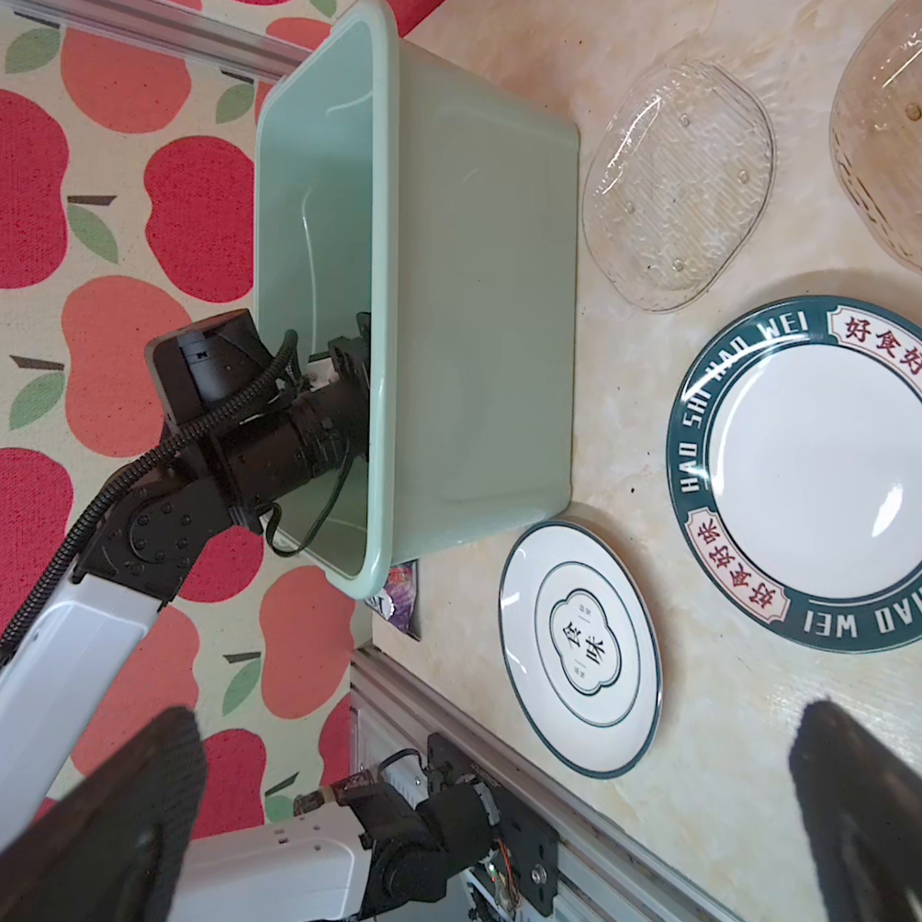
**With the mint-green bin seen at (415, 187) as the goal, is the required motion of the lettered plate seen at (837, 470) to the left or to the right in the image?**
Left

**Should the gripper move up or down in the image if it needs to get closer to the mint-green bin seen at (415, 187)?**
Up

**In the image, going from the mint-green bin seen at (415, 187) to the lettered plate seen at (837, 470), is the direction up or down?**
Down

